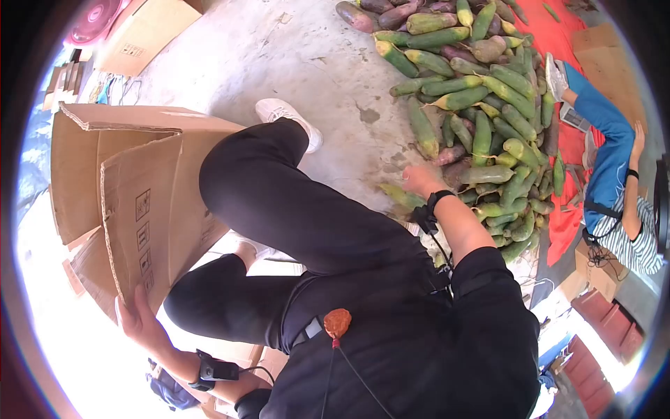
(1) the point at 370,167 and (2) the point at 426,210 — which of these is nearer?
(2) the point at 426,210

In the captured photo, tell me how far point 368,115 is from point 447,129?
25.3 centimetres

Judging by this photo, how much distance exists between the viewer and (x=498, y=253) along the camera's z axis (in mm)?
248

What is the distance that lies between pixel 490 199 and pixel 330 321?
652mm

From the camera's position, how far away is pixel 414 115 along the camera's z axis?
56.6cm

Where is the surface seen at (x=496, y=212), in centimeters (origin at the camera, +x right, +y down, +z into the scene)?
(46.6, 0.9, 54.4)

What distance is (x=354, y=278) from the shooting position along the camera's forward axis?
0.322 m

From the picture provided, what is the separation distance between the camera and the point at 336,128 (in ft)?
2.053

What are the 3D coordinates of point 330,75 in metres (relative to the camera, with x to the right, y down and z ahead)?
(-0.046, -0.413, 0.574)

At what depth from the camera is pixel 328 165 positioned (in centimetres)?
65.4

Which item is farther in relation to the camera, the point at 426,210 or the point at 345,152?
the point at 345,152

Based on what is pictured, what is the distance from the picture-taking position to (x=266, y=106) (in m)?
0.558

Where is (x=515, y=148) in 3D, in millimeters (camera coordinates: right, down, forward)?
(475, -171, 444)

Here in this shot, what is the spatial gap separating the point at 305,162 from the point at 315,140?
0.081 metres

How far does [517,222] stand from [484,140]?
345 mm

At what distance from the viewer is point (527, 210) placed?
0.624 m

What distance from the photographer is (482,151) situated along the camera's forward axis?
518 mm

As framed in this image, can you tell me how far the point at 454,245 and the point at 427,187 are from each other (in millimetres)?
157

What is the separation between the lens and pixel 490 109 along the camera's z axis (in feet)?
1.595

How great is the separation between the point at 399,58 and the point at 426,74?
0.111 meters
